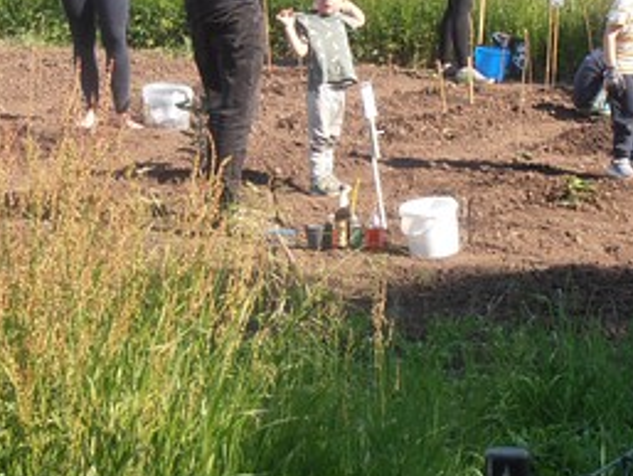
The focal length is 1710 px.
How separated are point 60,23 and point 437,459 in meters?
12.9

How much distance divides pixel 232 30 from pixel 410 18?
708cm

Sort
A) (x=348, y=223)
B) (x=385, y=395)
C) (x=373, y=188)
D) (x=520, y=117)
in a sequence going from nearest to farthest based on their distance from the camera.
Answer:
(x=385, y=395), (x=348, y=223), (x=373, y=188), (x=520, y=117)

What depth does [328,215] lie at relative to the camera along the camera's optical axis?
7834mm

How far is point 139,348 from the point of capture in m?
3.74

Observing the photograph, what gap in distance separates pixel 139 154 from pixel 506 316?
3755 mm

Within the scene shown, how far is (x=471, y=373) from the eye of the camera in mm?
5059

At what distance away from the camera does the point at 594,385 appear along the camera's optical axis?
4.95 meters

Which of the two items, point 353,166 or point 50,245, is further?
point 353,166

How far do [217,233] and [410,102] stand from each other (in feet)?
24.0

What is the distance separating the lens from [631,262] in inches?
278

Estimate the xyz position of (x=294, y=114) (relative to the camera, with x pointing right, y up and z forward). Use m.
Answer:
(-0.15, 0.81, 11.21)

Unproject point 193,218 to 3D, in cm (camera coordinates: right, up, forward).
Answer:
(-31, 5, 438)

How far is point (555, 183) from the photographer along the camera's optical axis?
874 cm

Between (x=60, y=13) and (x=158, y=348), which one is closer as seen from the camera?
(x=158, y=348)

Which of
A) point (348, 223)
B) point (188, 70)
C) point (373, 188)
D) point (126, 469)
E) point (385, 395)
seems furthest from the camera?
point (188, 70)

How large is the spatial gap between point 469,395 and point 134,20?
37.6ft

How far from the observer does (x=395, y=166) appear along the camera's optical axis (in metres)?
9.47

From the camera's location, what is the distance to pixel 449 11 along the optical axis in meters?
12.4

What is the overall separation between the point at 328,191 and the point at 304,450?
4.51 m

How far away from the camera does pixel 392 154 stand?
9.85 meters

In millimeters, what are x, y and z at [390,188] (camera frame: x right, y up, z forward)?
(382, 254, 8805)
